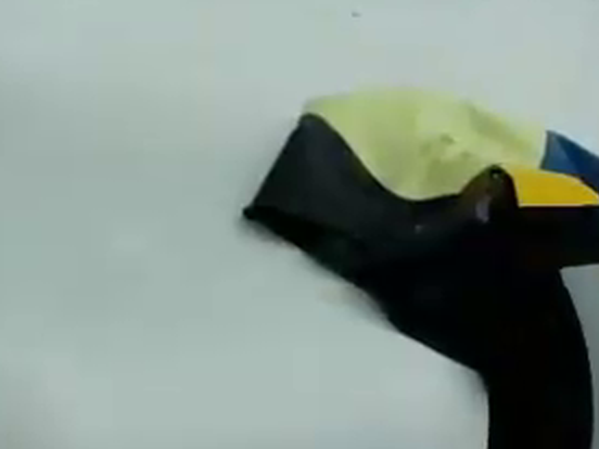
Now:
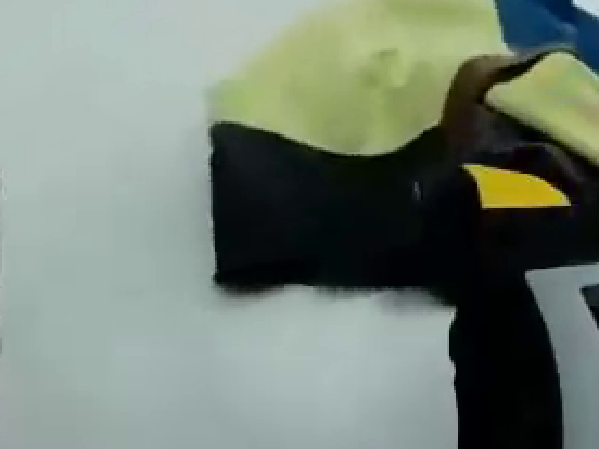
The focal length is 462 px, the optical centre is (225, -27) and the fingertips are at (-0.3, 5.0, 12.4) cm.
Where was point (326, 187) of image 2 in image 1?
[357, 193]
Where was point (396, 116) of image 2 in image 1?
[429, 178]
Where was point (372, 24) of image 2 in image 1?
[447, 117]
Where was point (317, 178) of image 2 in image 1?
[355, 184]
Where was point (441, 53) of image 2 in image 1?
[485, 155]
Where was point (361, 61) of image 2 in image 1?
[426, 134]
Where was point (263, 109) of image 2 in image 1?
[345, 124]
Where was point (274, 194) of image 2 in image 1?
[320, 175]
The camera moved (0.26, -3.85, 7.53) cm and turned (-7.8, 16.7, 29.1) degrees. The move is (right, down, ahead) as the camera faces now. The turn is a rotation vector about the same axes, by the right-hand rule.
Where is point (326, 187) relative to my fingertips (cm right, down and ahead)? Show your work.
In image 1: (357, 193)
Lens distortion: large, but it has little effect on this depth
With the camera's turn undone = (357, 193) rotated by (7.8, -16.7, -29.1) degrees = (287, 62)
Parallax in y = 62 − 187 = -125 px
Pixels from centre = 62 − (-27) = 89 px
Depth = (focal length × move down − pixels from centre × move ahead) ÷ parallax = (462 × (-3.85) − 89 × 7.53) ÷ (-125) = (-1778.7 − 670.17) ÷ (-125) = -2448.87 ÷ (-125) = 19.6 cm
Right of the camera ≈ 4.7 cm
Down from the camera ≈ 10.0 cm
From the fingertips = (right, down, depth) − fingertips = (4.7, 10.0, 19.6) − (-0.3, 5.0, 12.4) = (5.0, 5.0, 7.2) cm
Between the fingers? no
